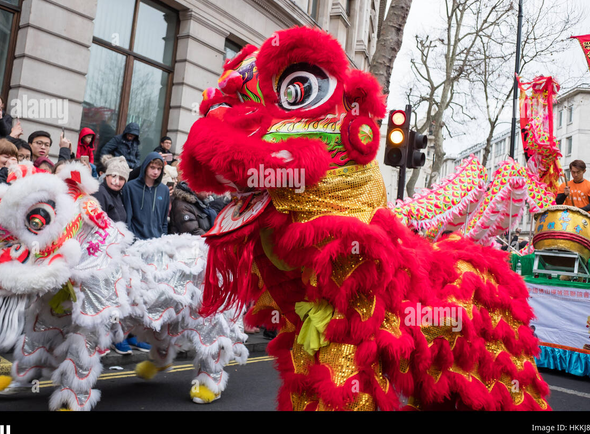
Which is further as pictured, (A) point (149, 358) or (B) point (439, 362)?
(A) point (149, 358)

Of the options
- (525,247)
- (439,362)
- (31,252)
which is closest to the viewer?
(439,362)

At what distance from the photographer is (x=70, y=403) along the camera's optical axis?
11.7 feet

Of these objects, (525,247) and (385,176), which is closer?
(525,247)

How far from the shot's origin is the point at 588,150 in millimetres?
45334

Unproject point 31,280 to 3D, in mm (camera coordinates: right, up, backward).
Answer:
(-1606, -389, -3037)

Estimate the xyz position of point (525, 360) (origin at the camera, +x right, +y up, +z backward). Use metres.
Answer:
(1.10, -0.69, -2.48)

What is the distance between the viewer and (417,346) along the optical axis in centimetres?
208

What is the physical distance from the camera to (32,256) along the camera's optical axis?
3106 millimetres

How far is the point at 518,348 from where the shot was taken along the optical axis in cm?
247

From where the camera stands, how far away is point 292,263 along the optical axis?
205 cm

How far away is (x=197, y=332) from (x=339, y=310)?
2.86m

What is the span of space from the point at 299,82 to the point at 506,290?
1445mm

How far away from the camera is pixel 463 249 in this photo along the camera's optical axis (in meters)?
2.58

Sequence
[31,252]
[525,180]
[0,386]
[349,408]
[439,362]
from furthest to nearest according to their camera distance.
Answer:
[525,180] → [0,386] → [31,252] → [439,362] → [349,408]

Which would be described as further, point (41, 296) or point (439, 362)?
point (41, 296)

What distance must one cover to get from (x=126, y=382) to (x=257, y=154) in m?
4.06

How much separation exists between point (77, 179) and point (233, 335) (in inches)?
83.0

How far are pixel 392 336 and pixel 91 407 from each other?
2776 millimetres

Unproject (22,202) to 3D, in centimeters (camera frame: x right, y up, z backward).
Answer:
(-167, 9, -304)

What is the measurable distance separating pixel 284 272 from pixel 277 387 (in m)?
3.43

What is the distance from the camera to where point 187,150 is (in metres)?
1.98

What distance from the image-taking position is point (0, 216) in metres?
3.05
